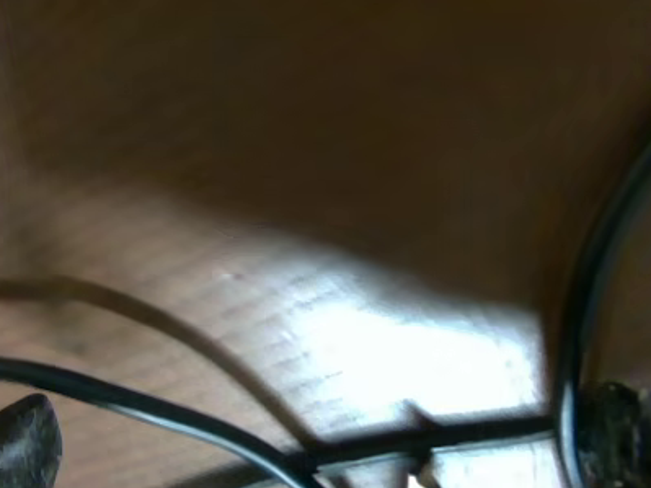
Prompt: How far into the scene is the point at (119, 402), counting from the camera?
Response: 4.3 inches.

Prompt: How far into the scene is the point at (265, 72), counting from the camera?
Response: 3.3 inches.

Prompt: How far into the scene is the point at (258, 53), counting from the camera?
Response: 3.2 inches.

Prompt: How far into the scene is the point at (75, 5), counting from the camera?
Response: 3.2 inches.

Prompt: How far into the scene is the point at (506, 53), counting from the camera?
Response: 3.1 inches.

